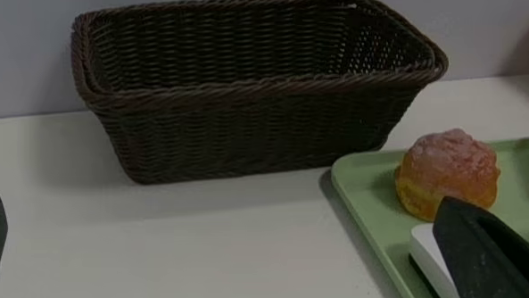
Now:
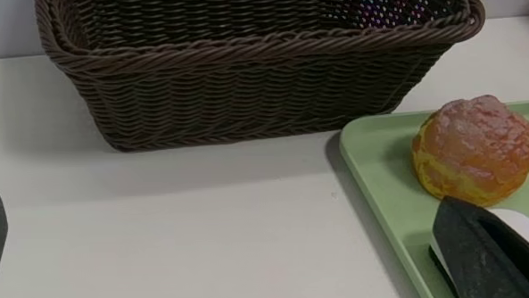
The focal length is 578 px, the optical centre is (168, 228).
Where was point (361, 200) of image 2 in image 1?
[350, 220]
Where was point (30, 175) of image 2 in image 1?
[62, 203]
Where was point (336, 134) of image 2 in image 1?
[329, 169]
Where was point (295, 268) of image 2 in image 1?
[291, 272]
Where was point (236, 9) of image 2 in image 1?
[242, 70]
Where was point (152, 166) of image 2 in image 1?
[168, 195]
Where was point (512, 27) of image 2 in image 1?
[490, 85]
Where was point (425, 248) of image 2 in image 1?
[406, 258]
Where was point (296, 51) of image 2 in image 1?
[286, 91]
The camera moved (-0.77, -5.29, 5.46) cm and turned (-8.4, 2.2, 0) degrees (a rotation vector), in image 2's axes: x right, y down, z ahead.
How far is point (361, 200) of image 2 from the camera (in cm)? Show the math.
Match in image 1: (350, 220)
Lens distortion: small
With the camera's turn undone = (350, 220) rotated by (8.4, -2.2, 0) degrees = (328, 135)
Shift in y = 135 - 200 = -65 px
Pixels from centre = 135 - 228 = -93 px
Depth = (focal length * move down - pixels from centre * move ahead) / shift = (578 * (-5.29) - (-93) * 5.46) / (-65) = (-3057.62 - (-507.78)) / (-65) = -2549.84 / (-65) = 39.2 cm
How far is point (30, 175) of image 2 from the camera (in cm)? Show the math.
Match in image 1: (62, 203)
Lens distortion: small
With the camera's turn undone = (62, 203) rotated by (8.4, -2.2, 0) degrees = (37, 116)
Shift in y = 116 - 175 = -59 px
Pixels from centre = 116 - 228 = -112 px
Depth = (focal length * move down - pixels from centre * move ahead) / shift = (578 * (-5.29) - (-112) * 5.46) / (-59) = (-3057.62 - (-611.52)) / (-59) = -2446.1 / (-59) = 41.5 cm
